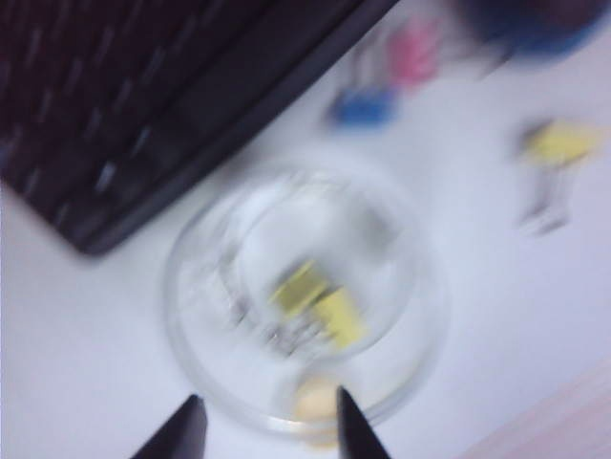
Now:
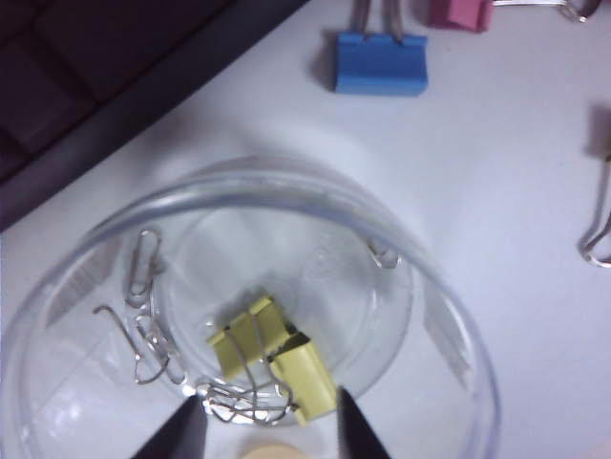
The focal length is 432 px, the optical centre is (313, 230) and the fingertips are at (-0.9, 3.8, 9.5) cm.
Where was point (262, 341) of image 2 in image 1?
[311, 288]
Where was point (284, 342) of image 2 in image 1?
[326, 287]
